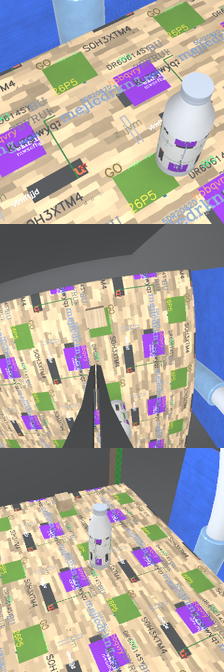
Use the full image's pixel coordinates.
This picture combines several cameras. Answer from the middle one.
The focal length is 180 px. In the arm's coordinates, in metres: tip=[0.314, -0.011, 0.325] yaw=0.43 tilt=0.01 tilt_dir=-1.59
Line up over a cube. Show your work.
Cube: pixel (96, 317)
Spot straight below the gripper: (95, 318)
Gap right in the picture ~ 0.000 m
Gap up in the picture ~ 0.001 m
Picture right, in the arm's axes = (cos(yaw), sin(yaw)) = (cos(0.43), sin(0.43)) = (0.909, 0.417)
Picture up, in the arm's axes = (-sin(yaw), cos(yaw)) = (-0.417, 0.909)
Move = gap right * picture right + gap up * picture up = 0.000 * (0.909, 0.417) + 0.001 * (-0.417, 0.909) = (0.000, 0.001) m
Target = tip + move = (0.314, -0.011) + (0.000, 0.001) = (0.314, -0.010) m
Length of the move = sqrt(0.000**2 + 0.001**2) = 0.001 m
Lined up before the move (within 0.02 m)? 0.001 < 0.02, so yes
